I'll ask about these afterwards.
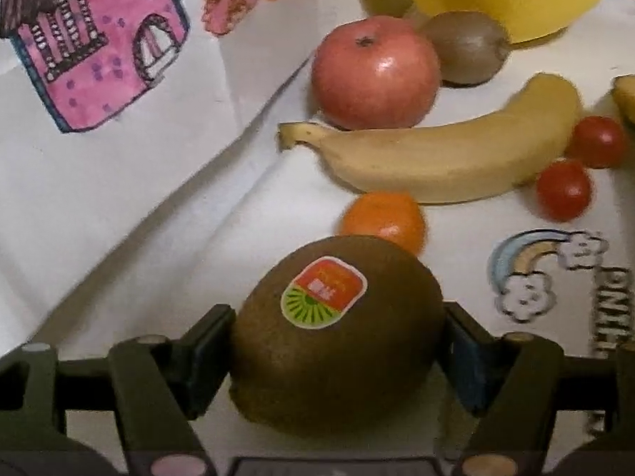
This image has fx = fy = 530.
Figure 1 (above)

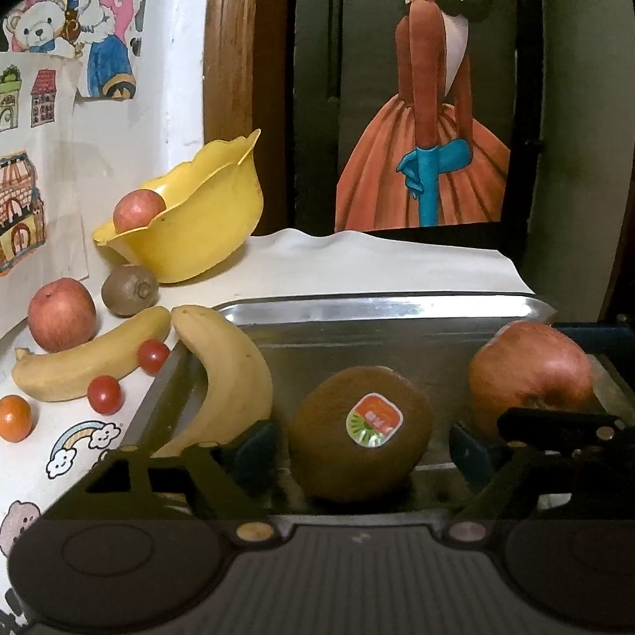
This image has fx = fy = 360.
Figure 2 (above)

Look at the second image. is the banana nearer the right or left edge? left
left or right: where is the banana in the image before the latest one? right
